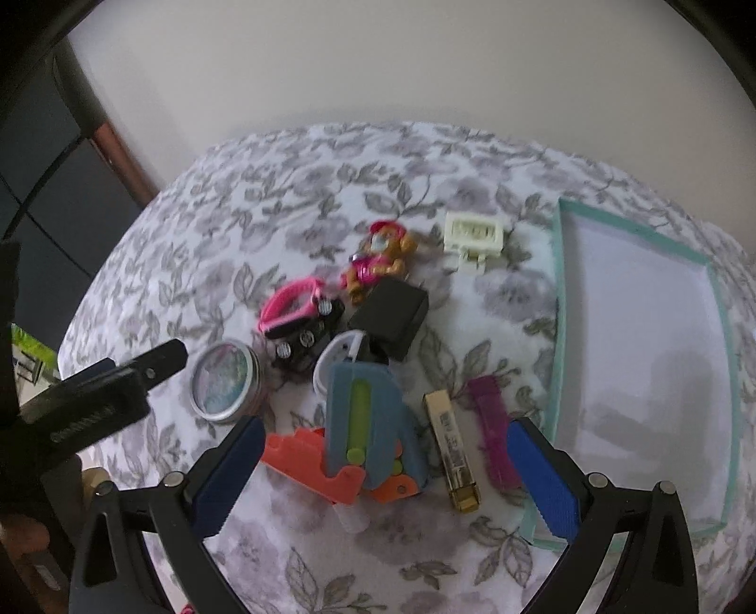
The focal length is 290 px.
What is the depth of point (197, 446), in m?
0.21
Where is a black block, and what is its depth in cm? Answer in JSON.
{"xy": [392, 316], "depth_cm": 20.0}
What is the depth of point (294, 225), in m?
0.31
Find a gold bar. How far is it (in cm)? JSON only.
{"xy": [453, 453], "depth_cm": 16.1}
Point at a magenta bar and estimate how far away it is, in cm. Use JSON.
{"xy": [492, 435], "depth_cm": 17.1}
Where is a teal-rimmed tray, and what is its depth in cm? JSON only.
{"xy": [564, 303], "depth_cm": 17.7}
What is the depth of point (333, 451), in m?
0.15
